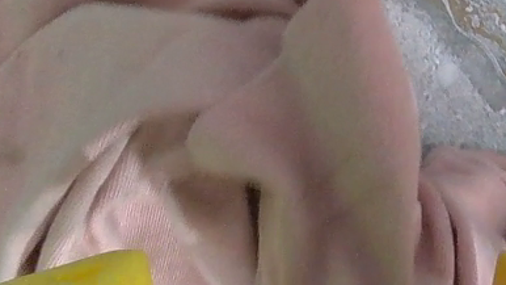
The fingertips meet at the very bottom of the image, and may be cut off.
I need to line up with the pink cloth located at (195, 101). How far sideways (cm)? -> 3.4 left
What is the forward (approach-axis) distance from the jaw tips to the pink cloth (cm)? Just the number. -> 5.6
